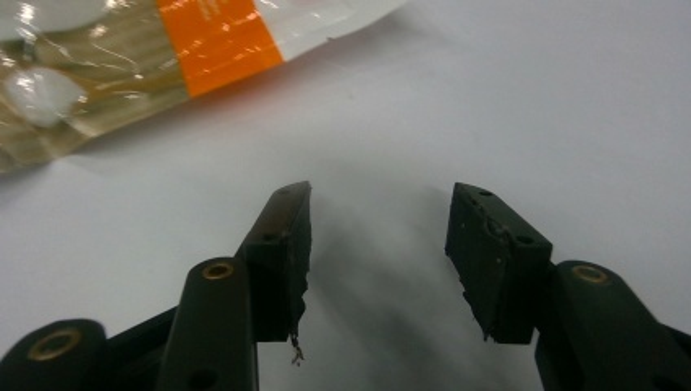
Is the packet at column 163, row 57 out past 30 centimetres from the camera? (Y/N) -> N
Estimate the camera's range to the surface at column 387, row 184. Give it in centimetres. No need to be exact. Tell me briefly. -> 13 centimetres, roughly.
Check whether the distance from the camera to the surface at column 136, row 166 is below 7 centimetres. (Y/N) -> N
